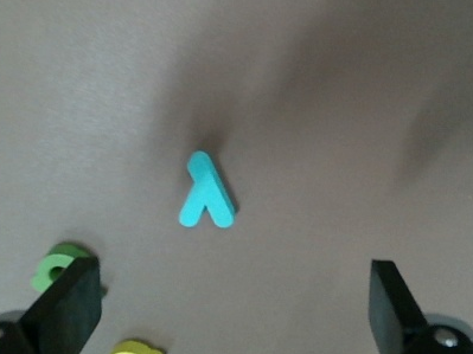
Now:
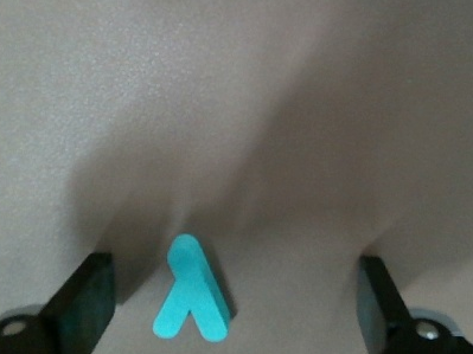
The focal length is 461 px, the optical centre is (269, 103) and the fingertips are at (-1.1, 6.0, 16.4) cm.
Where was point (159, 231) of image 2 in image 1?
[180, 148]
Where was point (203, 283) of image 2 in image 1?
[214, 186]
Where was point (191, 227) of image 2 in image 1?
[204, 146]
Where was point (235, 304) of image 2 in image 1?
[238, 202]
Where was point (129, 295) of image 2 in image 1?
[159, 194]
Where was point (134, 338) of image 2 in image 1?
[165, 226]
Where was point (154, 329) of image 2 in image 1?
[180, 220]
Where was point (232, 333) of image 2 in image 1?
[237, 223]
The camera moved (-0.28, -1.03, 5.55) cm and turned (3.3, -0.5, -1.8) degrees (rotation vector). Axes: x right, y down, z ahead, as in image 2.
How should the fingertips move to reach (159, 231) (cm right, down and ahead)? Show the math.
Same point in image 1: (180, 148)
Lens distortion: small
Without the rotation = (180, 148) rotated by (-3.3, 0.5, 1.8) degrees = (182, 172)
Shift in y = 172 - 231 = -59 px
Pixels from centre = 172 - 103 = 69 px
Depth = (focal length * move down - pixels from centre * move ahead) / shift = (461 * (-1.03) - 69 * 5.55) / (-59) = (-474.83 - 382.95) / (-59) = -857.78 / (-59) = 14.5 cm
Right of the camera = (x - centre x) * depth / focal length = (159 - 269) * 14.5 / 461 = -3.5 cm
Down from the camera = (y - centre y) * depth / focal length = (231 - 103) * 14.5 / 461 = 4.0 cm
From the fingertips = (right, down, depth) - fingertips = (-3.5, 4.0, 14.5) - (-1.1, 6.0, 16.4) = (-2.4, -2.0, -1.9) cm
Would the fingertips close on that exact spot? no
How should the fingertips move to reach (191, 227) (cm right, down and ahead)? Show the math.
Same point in image 1: (204, 146)
Lens distortion: small
Without the rotation = (204, 146) rotated by (-3.3, 0.5, 1.8) degrees = (206, 171)
Shift in y = 171 - 227 = -56 px
Pixels from centre = 171 - 103 = 68 px
Depth = (focal length * move down - pixels from centre * move ahead) / shift = (461 * (-1.03) - 68 * 5.55) / (-56) = (-474.83 - 377.4) / (-56) = -852.23 / (-56) = 15.2 cm
Right of the camera = (x - centre x) * depth / focal length = (191 - 269) * 15.2 / 461 = -2.6 cm
Down from the camera = (y - centre y) * depth / focal length = (227 - 103) * 15.2 / 461 = 4.1 cm
From the fingertips = (right, down, depth) - fingertips = (-2.6, 4.1, 15.2) - (-1.1, 6.0, 16.4) = (-1.5, -1.9, -1.2) cm
Would the fingertips close on that exact spot? no
